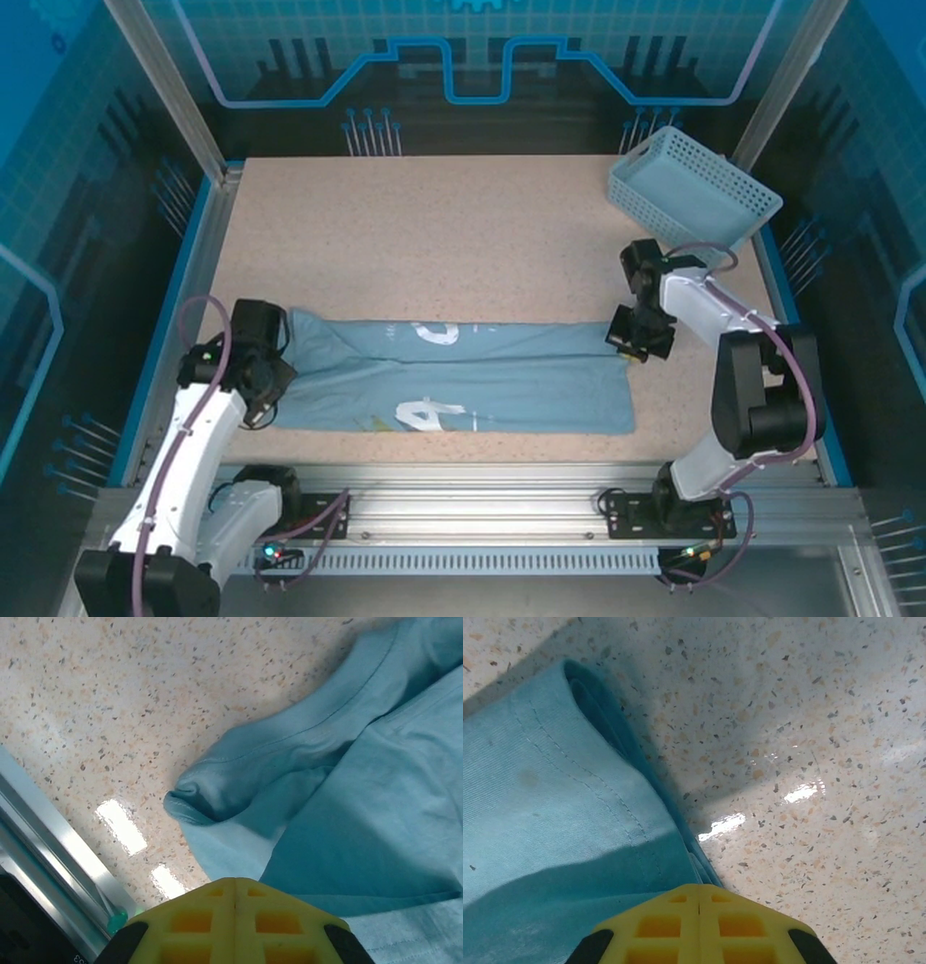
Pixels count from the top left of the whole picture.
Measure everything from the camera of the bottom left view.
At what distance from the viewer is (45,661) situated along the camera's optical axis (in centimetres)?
17.6

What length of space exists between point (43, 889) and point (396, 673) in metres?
0.272

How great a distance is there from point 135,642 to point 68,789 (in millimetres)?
105

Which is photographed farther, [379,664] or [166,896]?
[166,896]

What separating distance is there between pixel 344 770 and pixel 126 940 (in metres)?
0.157

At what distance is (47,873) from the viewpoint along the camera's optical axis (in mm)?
196

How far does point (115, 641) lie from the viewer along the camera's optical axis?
0.584 feet

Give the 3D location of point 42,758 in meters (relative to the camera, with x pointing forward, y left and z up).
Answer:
(0.182, 0.124, 0.021)

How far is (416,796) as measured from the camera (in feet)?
0.588

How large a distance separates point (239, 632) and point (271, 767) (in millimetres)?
91

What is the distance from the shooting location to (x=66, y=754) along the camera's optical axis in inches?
7.20

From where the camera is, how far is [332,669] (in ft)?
0.614

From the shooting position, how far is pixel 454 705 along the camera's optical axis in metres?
0.165

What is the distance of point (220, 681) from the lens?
18.4 centimetres

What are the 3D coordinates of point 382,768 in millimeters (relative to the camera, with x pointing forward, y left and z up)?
(177, -96, 14)
